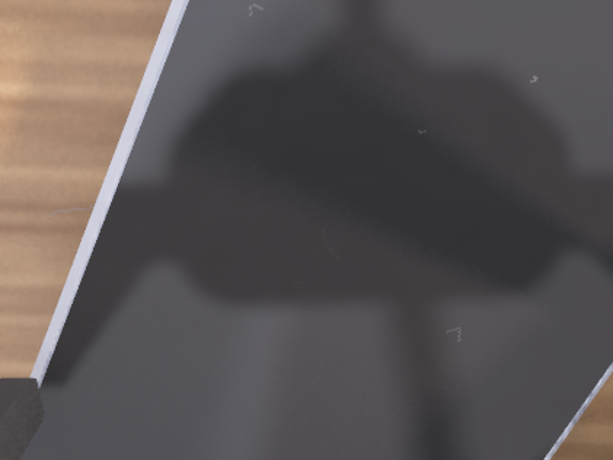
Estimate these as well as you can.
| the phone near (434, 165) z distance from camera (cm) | 9 |
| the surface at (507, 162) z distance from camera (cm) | 9 |
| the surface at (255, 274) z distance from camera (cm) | 10 |
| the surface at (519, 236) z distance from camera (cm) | 9 |
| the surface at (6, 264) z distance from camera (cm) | 11 |
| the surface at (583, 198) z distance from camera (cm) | 9 |
